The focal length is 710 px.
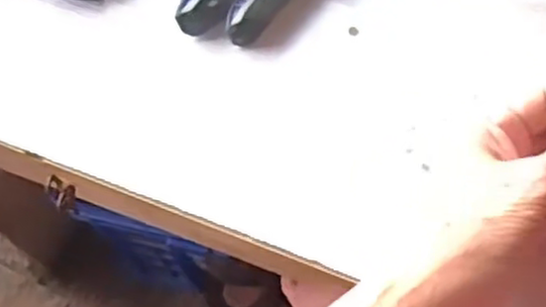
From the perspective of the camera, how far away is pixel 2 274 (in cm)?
117.9

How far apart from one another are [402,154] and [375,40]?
2.99 inches

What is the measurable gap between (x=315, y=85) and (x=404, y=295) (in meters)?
0.164

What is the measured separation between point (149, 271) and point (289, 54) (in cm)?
74.8

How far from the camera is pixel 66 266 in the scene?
3.680 feet

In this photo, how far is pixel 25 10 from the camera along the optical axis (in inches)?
18.15

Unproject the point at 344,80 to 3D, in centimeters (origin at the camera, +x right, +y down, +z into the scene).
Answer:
(4.1, -4.2, 41.1)

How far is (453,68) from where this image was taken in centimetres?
40.4

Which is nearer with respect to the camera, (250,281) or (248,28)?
(248,28)

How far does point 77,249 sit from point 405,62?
812mm

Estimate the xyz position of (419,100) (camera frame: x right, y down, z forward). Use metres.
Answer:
(0.084, -0.030, 0.400)

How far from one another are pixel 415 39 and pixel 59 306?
0.910 metres

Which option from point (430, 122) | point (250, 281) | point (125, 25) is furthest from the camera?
point (250, 281)

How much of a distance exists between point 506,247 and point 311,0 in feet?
0.688

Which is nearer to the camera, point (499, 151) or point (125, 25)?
point (499, 151)

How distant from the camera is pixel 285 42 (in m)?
0.419

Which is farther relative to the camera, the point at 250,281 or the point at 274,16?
the point at 250,281

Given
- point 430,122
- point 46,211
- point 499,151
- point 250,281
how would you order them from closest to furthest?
1. point 499,151
2. point 430,122
3. point 250,281
4. point 46,211

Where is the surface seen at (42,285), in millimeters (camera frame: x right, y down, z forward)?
(-355, 204, 1185)

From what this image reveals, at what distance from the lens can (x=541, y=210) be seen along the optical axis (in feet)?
0.908

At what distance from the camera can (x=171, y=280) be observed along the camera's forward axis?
1104mm

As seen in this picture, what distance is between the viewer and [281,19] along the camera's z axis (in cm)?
42.3

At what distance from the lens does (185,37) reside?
1.391 feet
